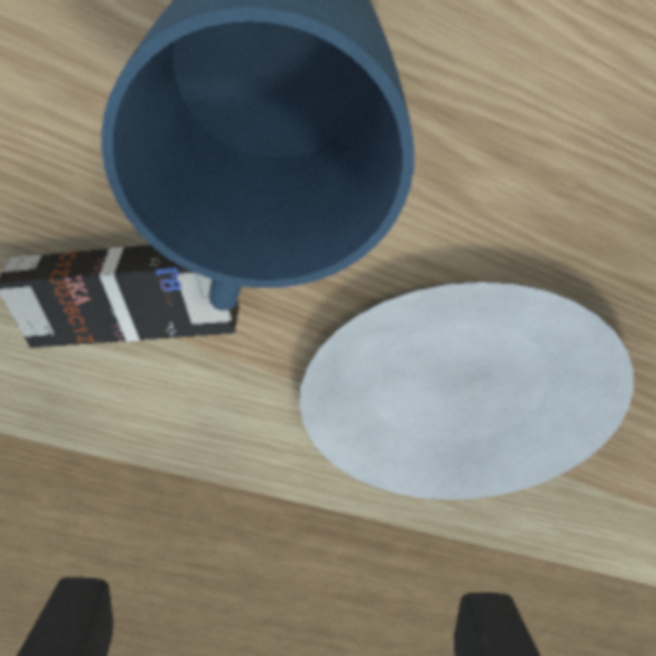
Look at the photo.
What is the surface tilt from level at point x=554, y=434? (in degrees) 22
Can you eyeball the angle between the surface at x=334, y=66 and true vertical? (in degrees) 90
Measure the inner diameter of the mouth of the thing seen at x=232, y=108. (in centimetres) 8
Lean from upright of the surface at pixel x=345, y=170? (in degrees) 5
